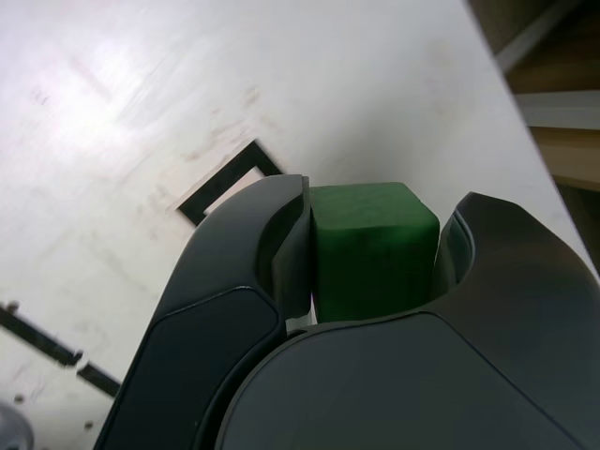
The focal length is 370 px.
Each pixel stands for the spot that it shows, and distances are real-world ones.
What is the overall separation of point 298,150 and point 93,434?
14.36 inches

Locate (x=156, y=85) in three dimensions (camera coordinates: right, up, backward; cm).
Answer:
(-11.9, 11.8, -30.8)

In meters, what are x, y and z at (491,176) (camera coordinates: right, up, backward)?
(0.213, 0.054, -0.397)

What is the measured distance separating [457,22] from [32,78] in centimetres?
37.6

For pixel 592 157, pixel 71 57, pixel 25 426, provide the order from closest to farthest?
pixel 71 57
pixel 25 426
pixel 592 157

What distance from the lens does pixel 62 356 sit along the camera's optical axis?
0.353m

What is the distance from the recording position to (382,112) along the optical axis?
35.5 cm

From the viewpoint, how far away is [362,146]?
1.181ft

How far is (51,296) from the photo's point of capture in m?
0.336

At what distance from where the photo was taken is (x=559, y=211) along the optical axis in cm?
42.6

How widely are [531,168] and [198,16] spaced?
374 millimetres

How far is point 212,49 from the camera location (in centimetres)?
30.9

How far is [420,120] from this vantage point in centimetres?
36.5

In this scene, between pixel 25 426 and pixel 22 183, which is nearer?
pixel 22 183

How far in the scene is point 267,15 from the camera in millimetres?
311

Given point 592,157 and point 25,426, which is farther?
point 592,157

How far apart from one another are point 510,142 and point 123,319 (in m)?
0.440
